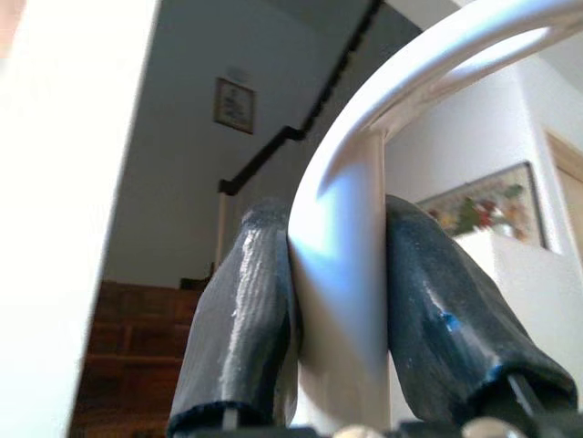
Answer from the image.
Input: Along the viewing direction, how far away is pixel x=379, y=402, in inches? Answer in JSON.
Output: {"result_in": 3.0}
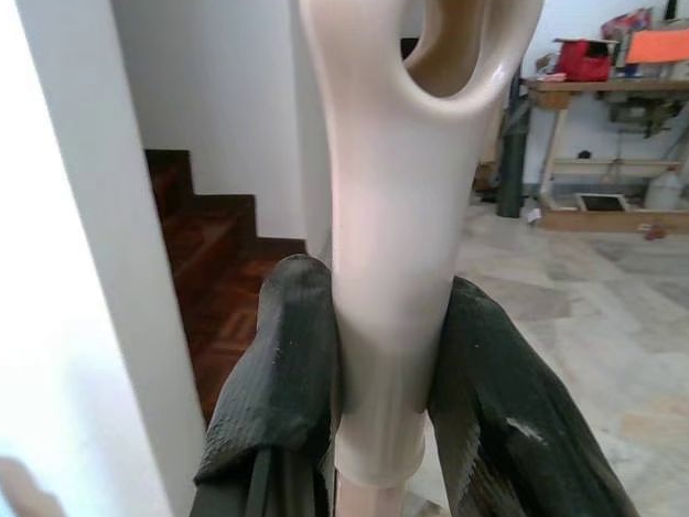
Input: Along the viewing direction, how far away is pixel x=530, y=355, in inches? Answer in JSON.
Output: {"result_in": 2.9}
